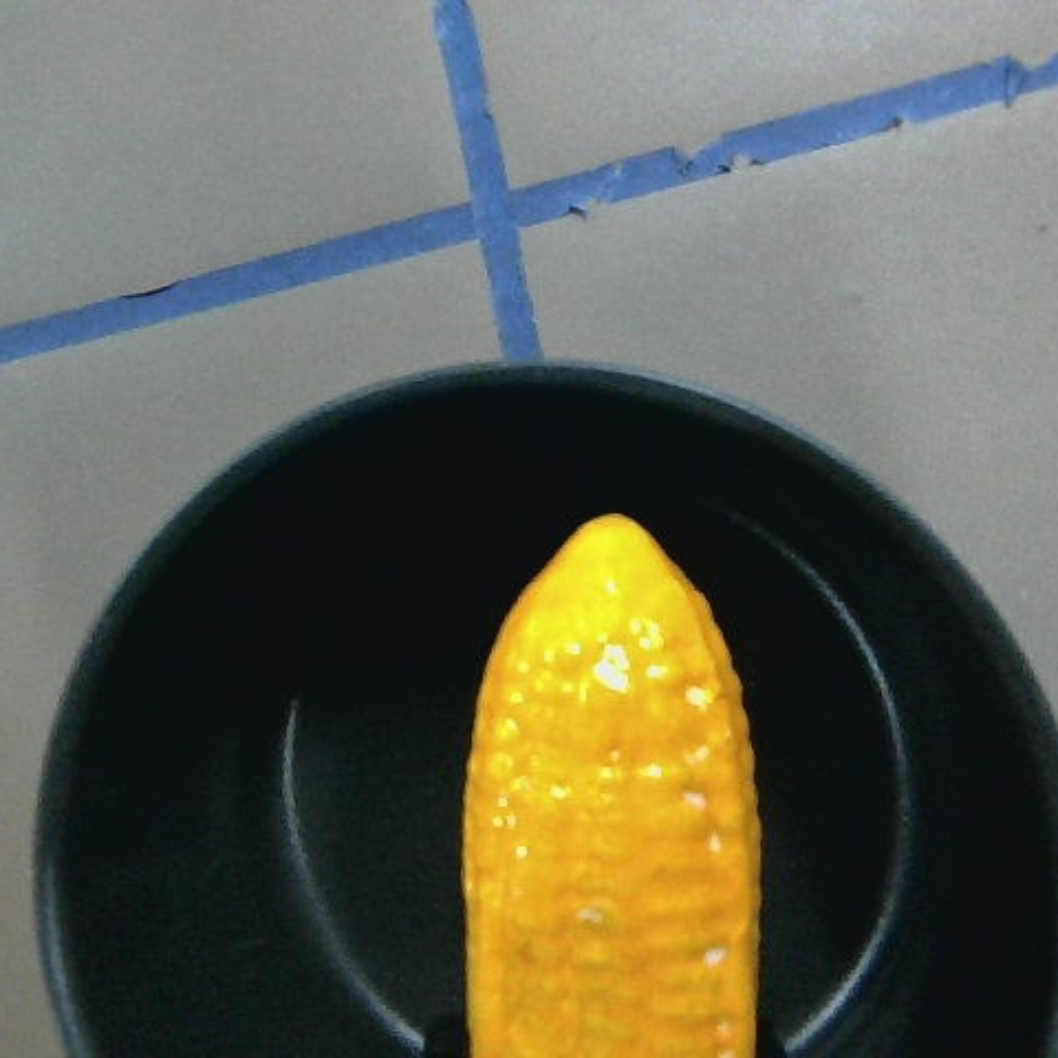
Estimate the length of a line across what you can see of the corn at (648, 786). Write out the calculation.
Real size: about 4.4 cm
Edges: (468, 786), (752, 786)
Size in the image = 752 - 468 = 284 px
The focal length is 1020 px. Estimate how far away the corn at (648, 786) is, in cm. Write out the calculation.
Depth = focal length * real size / size in the image = 1020 * 4.4 / 284 = 15.8 cm
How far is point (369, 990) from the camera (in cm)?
24.5
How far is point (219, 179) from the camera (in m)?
0.275
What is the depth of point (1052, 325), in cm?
23.6
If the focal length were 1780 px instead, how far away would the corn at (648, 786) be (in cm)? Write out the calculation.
Depth = focal length * real size / size in the image = 1780 * 4.4 / 284 = 27.6 cm
